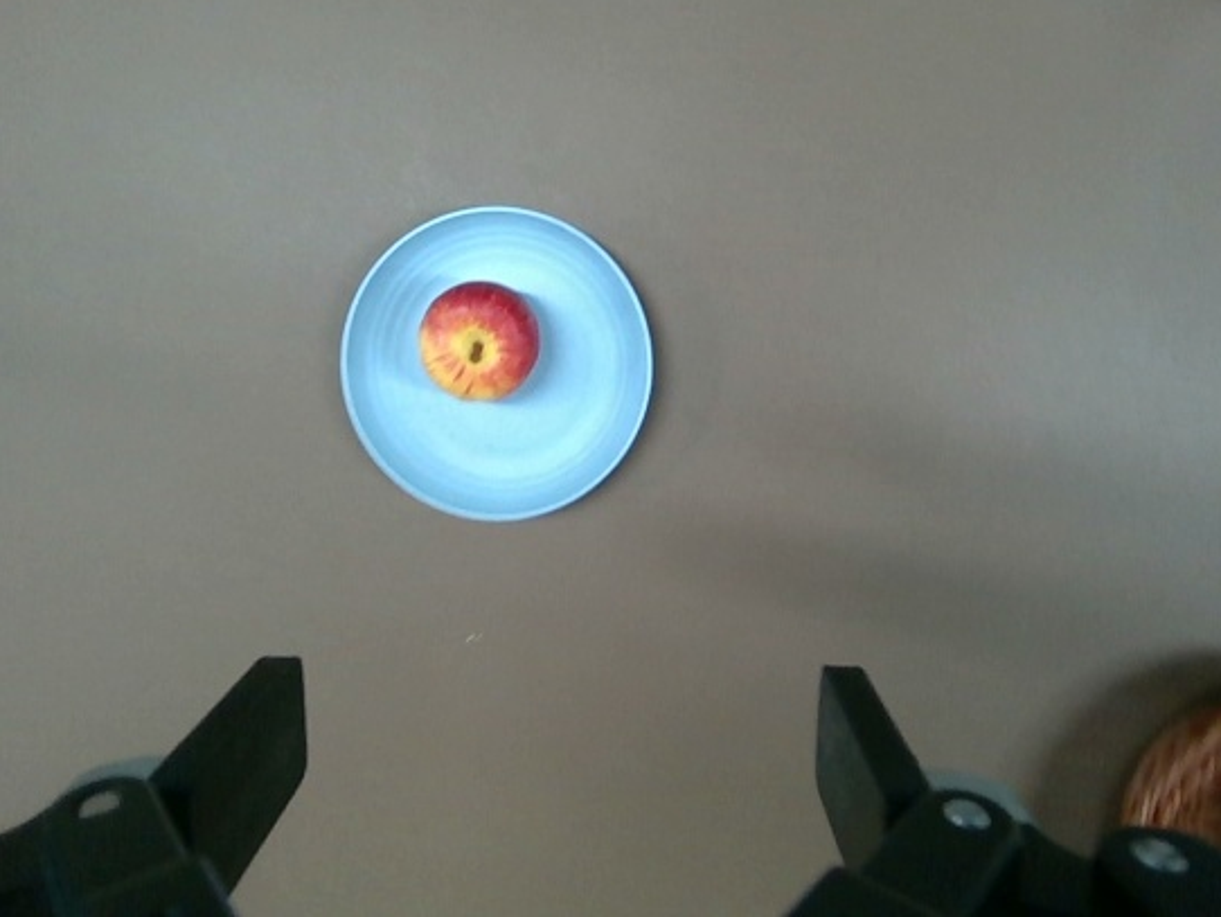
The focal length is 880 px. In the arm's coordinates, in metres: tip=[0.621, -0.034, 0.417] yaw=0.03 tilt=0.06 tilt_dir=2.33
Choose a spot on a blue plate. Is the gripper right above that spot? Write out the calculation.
Blue plate: pixel (517, 456)
Where the gripper would land: (629, 453)
Gap right in the picture ~ -0.074 m
Gap up in the picture ~ 0.001 m
Picture right, in the arm's axes = (cos(yaw), sin(yaw)) = (cos(0.03), sin(0.03)) = (1.000, 0.030)
Picture up, in the arm's axes = (-sin(yaw), cos(yaw)) = (-0.030, 1.000)
Move = gap right * picture right + gap up * picture up = -0.074 * (1.000, 0.030) + 0.001 * (-0.030, 1.000) = (-0.074, -0.001) m
Target = tip + move = (0.621, -0.034) + (-0.074, -0.001) = (0.547, -0.035) m
Distance to move = sqrt((-0.074)**2 + (-0.001)**2) = 0.074 m
Lined up (within 0.02 m)? 0.074 >= 0.02, so no
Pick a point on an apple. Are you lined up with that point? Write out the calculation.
Apple: pixel (478, 330)
Where the gripper would land: (629, 453)
Gap right in the picture ~ -0.085 m
Gap up in the picture ~ 0.083 m
Picture right, in the arm's axes = (cos(yaw), sin(yaw)) = (cos(0.03), sin(0.03)) = (1.000, 0.030)
Picture up, in the arm's axes = (-sin(yaw), cos(yaw)) = (-0.030, 1.000)
Move = gap right * picture right + gap up * picture up = -0.085 * (1.000, 0.030) + 0.083 * (-0.030, 1.000) = (-0.087, 0.080) m
Target = tip + move = (0.621, -0.034) + (-0.087, 0.080) = (0.534, 0.046) m
Distance to move = sqrt((-0.087)**2 + 0.080**2) = 0.118 m
Lined up (within 0.02 m)? 0.118 >= 0.02, so no
